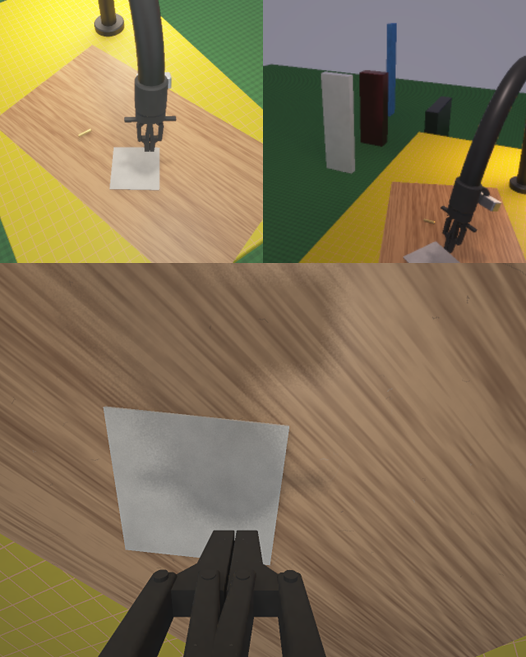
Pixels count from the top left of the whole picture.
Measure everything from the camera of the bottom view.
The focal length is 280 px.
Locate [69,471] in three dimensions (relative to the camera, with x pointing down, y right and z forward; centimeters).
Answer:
(0.7, -12.2, 17.4)

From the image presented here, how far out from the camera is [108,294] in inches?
5.18

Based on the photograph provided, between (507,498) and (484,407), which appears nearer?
(484,407)

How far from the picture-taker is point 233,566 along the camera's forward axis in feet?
0.315

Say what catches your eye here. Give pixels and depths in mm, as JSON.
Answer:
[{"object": "tile", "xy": [194, 478], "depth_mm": 169}]

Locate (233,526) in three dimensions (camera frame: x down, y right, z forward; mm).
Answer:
(45, -20, 184)

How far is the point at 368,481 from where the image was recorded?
16.7 cm

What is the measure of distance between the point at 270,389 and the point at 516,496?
162 millimetres

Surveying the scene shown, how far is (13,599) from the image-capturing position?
0.754 feet

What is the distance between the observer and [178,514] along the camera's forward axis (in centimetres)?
18.2

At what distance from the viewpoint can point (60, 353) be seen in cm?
14.4

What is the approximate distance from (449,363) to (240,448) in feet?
0.381

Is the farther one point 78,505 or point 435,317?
point 78,505

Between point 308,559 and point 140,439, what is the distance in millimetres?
137

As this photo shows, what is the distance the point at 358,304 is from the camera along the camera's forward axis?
128mm

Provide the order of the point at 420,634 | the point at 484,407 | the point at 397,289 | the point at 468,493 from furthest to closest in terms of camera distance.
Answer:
the point at 420,634 → the point at 468,493 → the point at 484,407 → the point at 397,289

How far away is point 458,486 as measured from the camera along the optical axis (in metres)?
0.165

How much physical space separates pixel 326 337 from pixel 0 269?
0.157 metres
